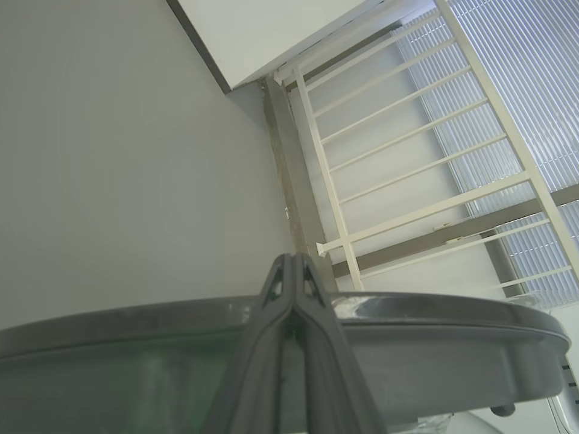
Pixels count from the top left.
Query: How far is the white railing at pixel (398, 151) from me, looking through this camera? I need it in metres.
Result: Roughly 1.187m from the viewpoint.
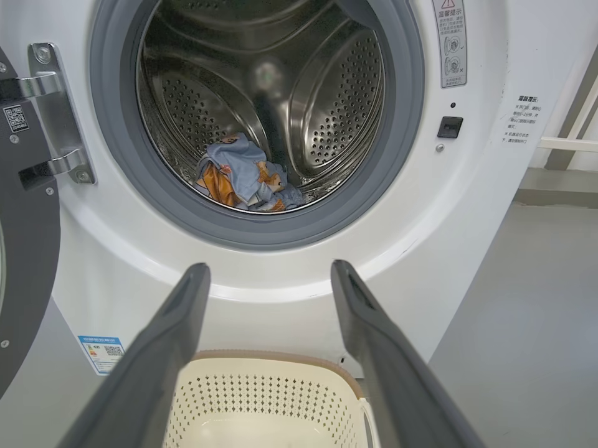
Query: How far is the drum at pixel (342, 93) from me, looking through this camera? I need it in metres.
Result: Roughly 0.566m from the viewpoint.
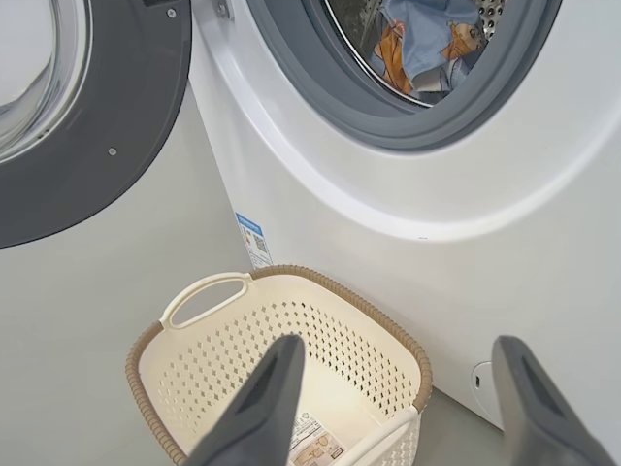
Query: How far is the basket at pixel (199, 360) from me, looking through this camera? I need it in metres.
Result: Roughly 0.549m from the viewpoint.
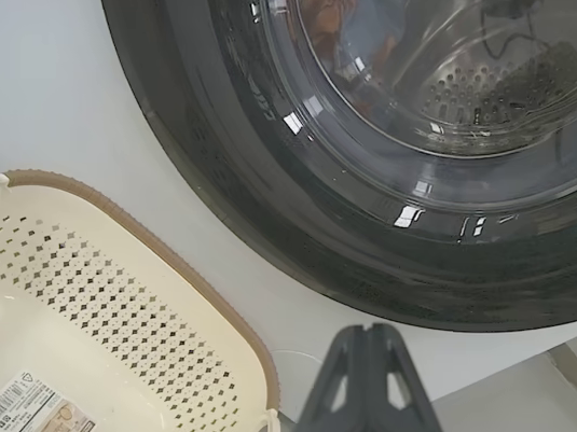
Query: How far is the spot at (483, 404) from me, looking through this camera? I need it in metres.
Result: Roughly 0.967m from the viewpoint.
